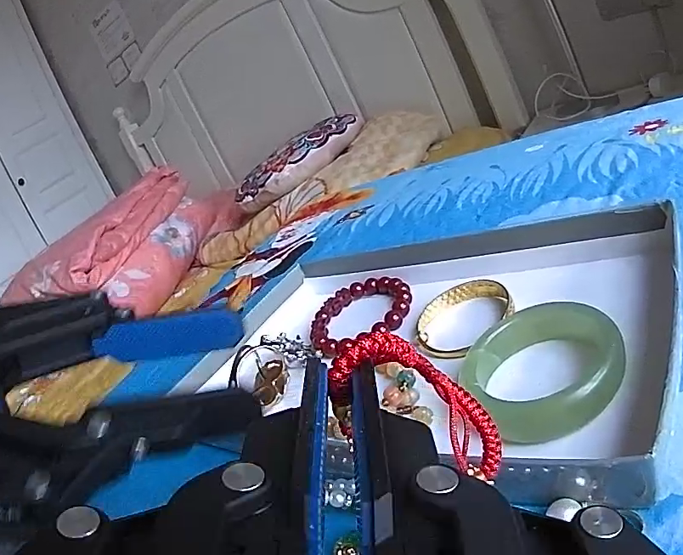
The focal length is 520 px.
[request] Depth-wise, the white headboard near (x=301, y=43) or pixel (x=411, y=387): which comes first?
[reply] Pixel (x=411, y=387)
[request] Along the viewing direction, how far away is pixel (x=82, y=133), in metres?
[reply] Approximately 2.273 m
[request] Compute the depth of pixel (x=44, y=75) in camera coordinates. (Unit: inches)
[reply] Approximately 83.5 in
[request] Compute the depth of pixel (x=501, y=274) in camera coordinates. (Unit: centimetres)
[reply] Approximately 32.8 cm
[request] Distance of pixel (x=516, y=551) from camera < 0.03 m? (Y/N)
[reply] N
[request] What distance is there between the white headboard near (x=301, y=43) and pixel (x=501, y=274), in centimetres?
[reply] Approximately 126.5 cm
